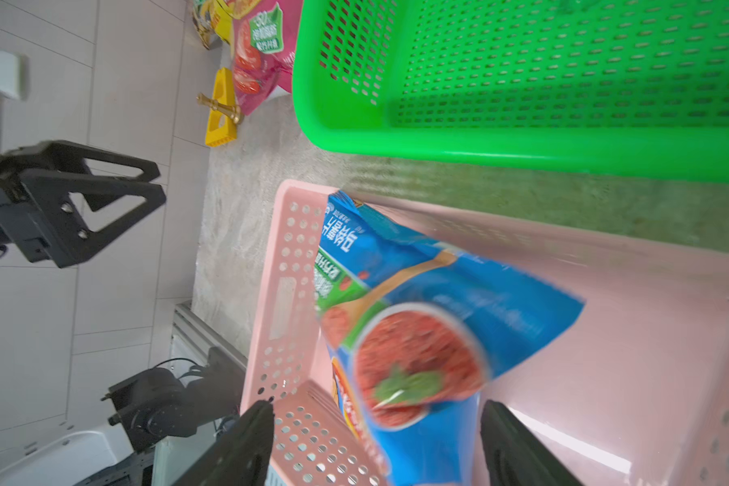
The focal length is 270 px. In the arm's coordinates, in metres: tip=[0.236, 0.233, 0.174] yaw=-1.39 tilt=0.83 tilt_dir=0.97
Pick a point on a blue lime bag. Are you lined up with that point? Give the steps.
Blue lime bag: at (433, 318)
Where the gripper would land, going straight down: (500, 338)
Gap right in the picture ≈ -0.002 m
Gap up in the picture ≈ 0.027 m
Picture right, in the arm's axes = (cos(yaw), sin(yaw)) = (cos(-1.39), sin(-1.39)) = (0.180, -0.984)
Picture up, in the arm's axes = (-sin(yaw), cos(yaw)) = (0.984, 0.180)
Move = gap right × picture right + gap up × picture up = -0.002 × (0.180, -0.984) + 0.027 × (0.984, 0.180) = (0.026, 0.007) m
Goal = tip + move = (0.236, 0.233) + (0.026, 0.007) = (0.262, 0.240) m
Distance to move = √(0.026² + 0.007²) = 0.027 m
Lined up (within 0.02 m)? 0.027 ≥ 0.02, so no
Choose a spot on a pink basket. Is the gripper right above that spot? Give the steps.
Pink basket: at (646, 397)
Where the gripper would land, going straight down: (500, 338)
Gap right in the picture ≈ 0.085 m
Gap up in the picture ≈ -0.023 m
Picture right, in the arm's axes = (cos(yaw), sin(yaw)) = (cos(-1.39), sin(-1.39)) = (0.180, -0.984)
Picture up, in the arm's axes = (-sin(yaw), cos(yaw)) = (0.984, 0.180)
Move = gap right × picture right + gap up × picture up = 0.085 × (0.180, -0.984) + (-0.023) × (0.984, 0.180) = (-0.007, -0.088) m
Goal = tip + move = (0.236, 0.233) + (-0.007, -0.088) = (0.229, 0.145) m
Distance to move = √((-0.007)² + (-0.088)²) = 0.088 m
Lined up (within 0.02 m)? 0.088 ≥ 0.02, so no
